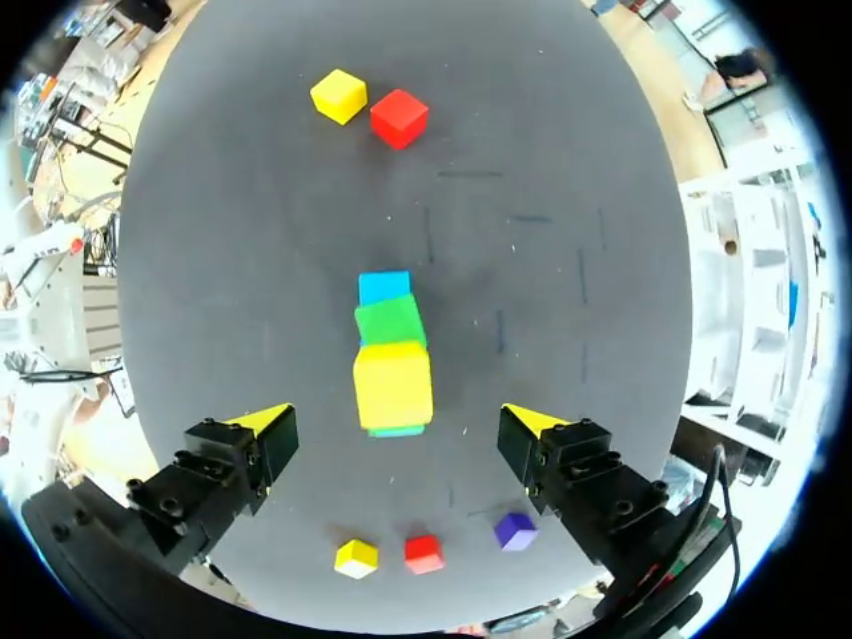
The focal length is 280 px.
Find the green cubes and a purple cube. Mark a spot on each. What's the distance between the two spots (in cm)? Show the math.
Green cubes: at (389, 321), depth ≈ 13.8 cm
Purple cube: at (515, 531), depth ≈ 19.1 cm
Difference in the image plane ≈ 23.4 cm
Depth difference = 19.1 − 13.8 = 5.3 cm
Total distance = √(difference in the image plane² + depth difference²) = √(23.4² + 5.3²) = 24.0 cm
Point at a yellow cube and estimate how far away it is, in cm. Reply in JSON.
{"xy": [393, 384], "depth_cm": 10.9}
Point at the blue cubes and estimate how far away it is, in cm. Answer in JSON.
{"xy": [384, 285], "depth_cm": 16.6}
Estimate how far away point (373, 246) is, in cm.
19.2
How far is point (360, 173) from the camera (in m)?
0.187
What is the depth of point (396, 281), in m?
0.166
